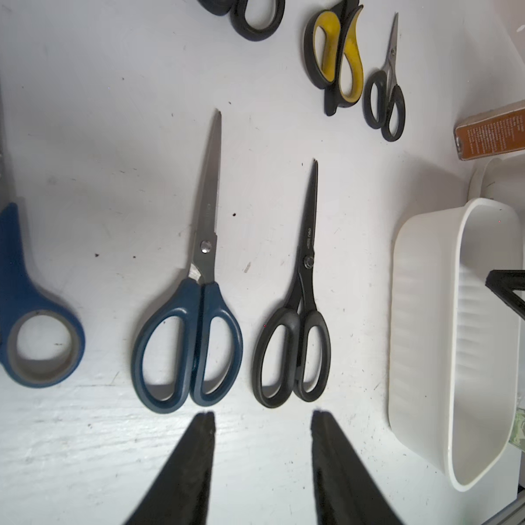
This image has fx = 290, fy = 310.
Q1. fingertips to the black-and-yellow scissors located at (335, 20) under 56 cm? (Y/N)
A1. Y

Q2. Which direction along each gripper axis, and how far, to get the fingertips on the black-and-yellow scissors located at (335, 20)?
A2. right: 5.5 cm, up: 13.9 cm and forward: 22.0 cm

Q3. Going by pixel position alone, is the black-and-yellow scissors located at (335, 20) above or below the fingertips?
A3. above

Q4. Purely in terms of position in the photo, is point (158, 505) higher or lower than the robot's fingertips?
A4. lower

